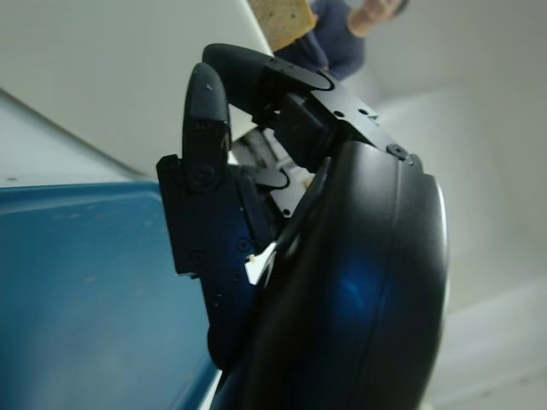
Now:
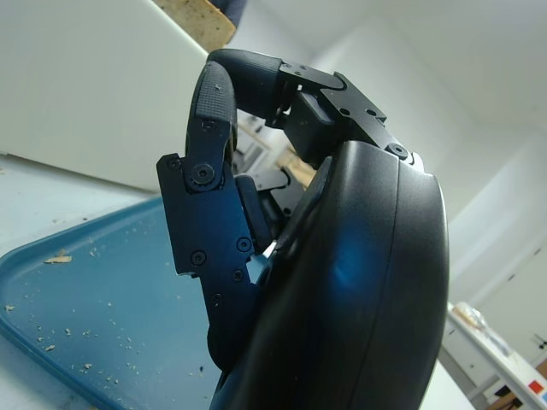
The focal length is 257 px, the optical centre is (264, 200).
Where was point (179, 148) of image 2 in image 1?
hidden
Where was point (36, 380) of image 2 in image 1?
out of view
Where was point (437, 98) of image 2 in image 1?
[488, 191]
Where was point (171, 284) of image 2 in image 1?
[77, 309]
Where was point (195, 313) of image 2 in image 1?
[85, 365]
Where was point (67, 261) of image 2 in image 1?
out of view
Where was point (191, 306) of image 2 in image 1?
[85, 351]
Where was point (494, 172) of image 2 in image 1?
[514, 288]
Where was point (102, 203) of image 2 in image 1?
[59, 166]
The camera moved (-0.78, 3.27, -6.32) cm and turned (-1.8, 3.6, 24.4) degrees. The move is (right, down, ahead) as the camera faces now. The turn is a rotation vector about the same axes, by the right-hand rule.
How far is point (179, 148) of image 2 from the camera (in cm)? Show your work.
In image 1: hidden, so can't triangulate
Depth ≈ 30.4 cm
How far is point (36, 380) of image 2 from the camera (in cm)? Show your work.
In image 1: out of view, so can't triangulate
Depth ≈ 11.0 cm
